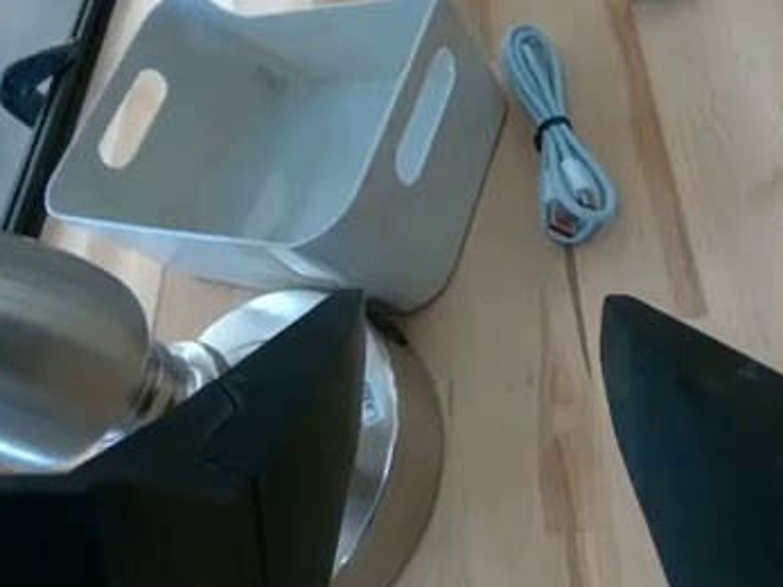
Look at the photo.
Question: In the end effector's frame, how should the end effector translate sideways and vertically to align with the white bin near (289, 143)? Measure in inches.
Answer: left by 3.2; down by 2.1

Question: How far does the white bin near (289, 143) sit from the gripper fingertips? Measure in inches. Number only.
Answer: 12.2

